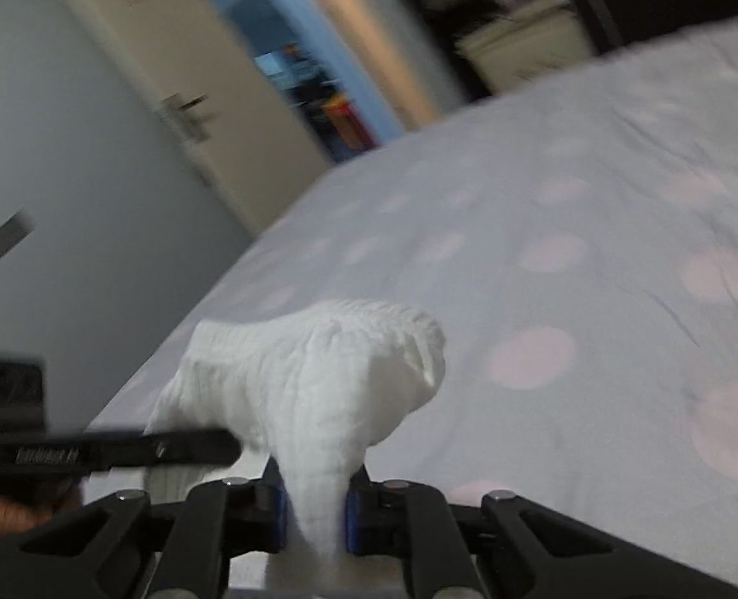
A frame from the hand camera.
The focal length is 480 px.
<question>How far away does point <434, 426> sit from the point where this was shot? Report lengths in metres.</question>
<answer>approximately 0.36m</answer>
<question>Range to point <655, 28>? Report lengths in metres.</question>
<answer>approximately 1.47m</answer>
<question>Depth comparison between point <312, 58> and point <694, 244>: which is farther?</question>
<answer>point <312, 58></answer>
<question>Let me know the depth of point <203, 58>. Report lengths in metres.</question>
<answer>approximately 2.14m</answer>
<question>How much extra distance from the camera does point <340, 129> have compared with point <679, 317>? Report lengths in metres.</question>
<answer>approximately 3.54m</answer>
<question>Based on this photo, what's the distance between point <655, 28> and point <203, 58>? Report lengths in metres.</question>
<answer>approximately 2.11m</answer>
